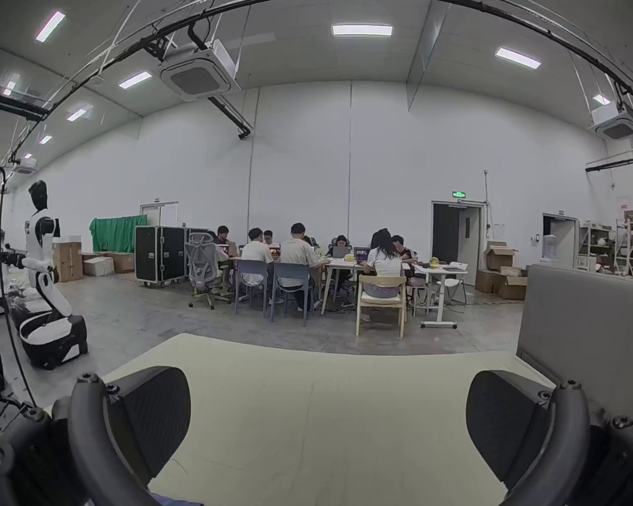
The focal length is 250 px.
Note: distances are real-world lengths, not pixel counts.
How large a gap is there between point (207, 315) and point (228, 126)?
18.131 ft

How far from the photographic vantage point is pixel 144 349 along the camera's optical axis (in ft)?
6.474

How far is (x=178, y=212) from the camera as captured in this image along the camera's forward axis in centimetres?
661.3

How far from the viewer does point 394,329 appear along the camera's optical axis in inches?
115.08

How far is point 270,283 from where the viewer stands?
362.3cm

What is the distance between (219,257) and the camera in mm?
3813

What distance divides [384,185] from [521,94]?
5.258m

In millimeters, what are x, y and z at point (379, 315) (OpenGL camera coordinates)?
(933, -943, -3530)

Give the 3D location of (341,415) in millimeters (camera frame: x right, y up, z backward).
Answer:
(79, -566, -737)

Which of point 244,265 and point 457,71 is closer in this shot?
point 244,265

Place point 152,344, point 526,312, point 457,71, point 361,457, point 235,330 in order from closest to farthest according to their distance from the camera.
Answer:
1. point 361,457
2. point 526,312
3. point 152,344
4. point 235,330
5. point 457,71

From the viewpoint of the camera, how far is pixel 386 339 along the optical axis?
259.0 centimetres

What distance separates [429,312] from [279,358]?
3.232 m

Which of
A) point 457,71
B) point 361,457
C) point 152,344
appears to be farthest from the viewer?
point 457,71

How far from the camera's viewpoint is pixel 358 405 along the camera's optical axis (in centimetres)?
79.4

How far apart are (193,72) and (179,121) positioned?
5.150 metres

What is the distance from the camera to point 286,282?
3.115m

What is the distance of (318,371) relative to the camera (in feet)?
3.505

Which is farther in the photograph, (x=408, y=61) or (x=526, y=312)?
(x=408, y=61)

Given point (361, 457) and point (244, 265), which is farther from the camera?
point (244, 265)

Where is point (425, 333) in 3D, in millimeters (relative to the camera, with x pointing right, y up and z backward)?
(1322, -990, -2713)

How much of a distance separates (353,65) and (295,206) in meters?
3.996

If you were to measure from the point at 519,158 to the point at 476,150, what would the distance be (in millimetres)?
1517
